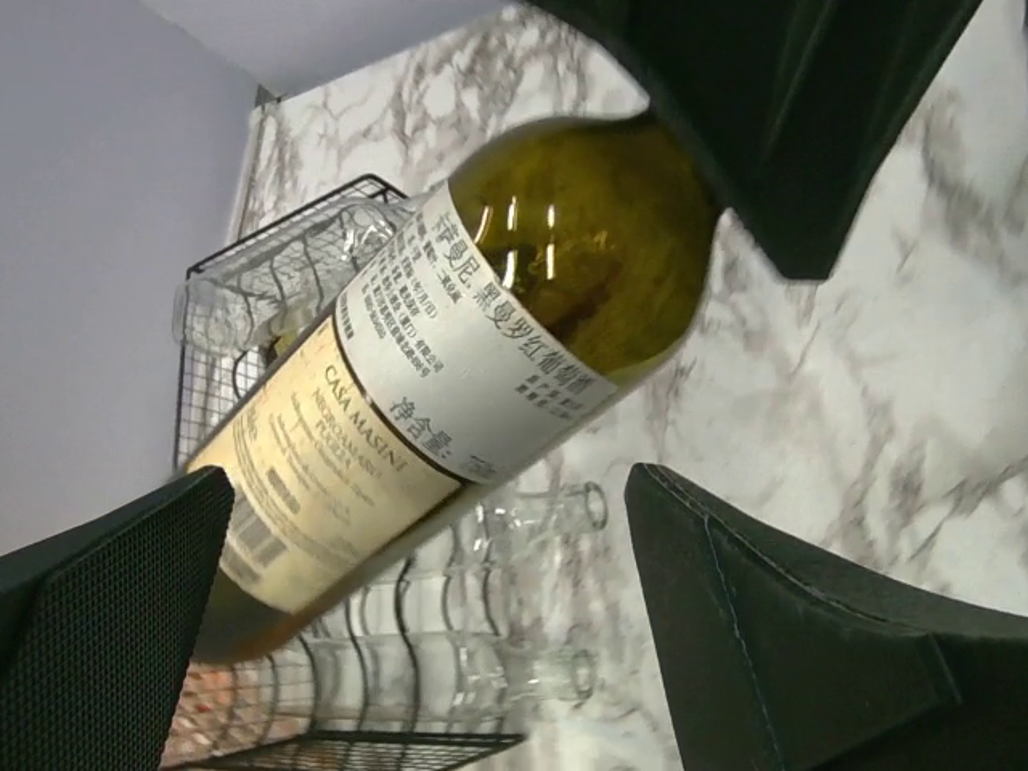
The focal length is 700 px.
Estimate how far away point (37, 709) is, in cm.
8.0
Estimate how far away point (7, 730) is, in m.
0.075
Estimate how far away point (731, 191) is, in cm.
14.4
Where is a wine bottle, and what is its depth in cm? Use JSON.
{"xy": [513, 312], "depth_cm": 15.5}
